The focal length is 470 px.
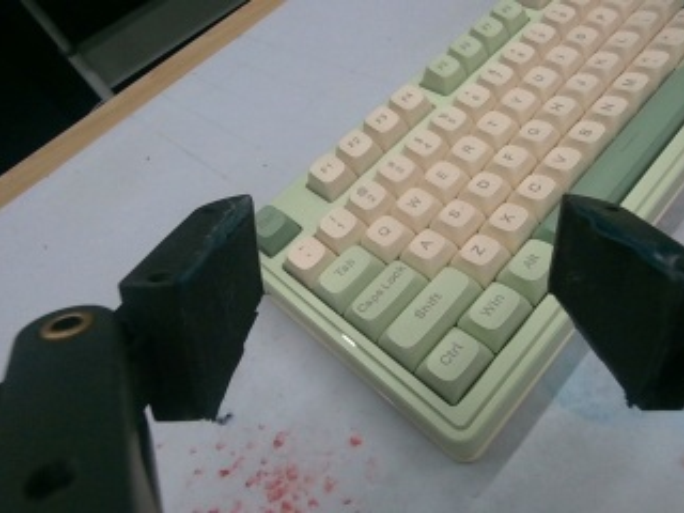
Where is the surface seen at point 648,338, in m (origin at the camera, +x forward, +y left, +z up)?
(0.076, -0.053, -0.014)

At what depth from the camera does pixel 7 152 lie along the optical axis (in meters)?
1.50

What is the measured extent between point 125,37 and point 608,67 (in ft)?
5.32

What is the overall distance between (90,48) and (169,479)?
1592 millimetres

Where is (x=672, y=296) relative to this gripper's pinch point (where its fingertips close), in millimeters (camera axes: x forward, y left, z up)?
(-36, -39, -11)

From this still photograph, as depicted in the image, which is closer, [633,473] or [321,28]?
[633,473]

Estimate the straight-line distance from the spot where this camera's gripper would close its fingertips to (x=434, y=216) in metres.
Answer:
0.09

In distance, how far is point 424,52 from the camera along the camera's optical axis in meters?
0.32

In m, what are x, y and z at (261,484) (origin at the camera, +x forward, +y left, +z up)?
(0.181, 0.030, -0.087)

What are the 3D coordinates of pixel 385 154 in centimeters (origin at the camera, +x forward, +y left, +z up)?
(22.5, -2.2, 4.9)

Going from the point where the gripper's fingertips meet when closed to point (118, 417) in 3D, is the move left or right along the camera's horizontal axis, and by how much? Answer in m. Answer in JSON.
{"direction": "left", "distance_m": 0.041}

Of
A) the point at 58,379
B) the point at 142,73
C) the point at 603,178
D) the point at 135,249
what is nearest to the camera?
the point at 58,379

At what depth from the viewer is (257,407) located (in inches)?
7.92

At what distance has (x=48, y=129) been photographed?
1524 mm

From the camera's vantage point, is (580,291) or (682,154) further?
(682,154)

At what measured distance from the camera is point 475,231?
0.19m

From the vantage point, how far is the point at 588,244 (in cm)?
9.3

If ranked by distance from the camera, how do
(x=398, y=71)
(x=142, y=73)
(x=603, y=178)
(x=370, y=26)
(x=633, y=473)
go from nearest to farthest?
(x=633, y=473), (x=603, y=178), (x=398, y=71), (x=370, y=26), (x=142, y=73)

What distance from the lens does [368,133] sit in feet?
0.75

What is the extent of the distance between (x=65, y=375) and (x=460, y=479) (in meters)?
0.14

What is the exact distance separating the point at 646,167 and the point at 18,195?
45.3 centimetres

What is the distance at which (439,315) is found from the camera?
0.539 feet

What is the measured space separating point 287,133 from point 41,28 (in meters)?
1.43

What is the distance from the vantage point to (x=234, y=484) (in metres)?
0.18

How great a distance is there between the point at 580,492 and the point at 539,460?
15 mm

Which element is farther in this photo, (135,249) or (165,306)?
(135,249)

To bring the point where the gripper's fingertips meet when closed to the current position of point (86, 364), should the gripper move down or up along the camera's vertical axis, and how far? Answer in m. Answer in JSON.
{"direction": "down", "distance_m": 0.020}
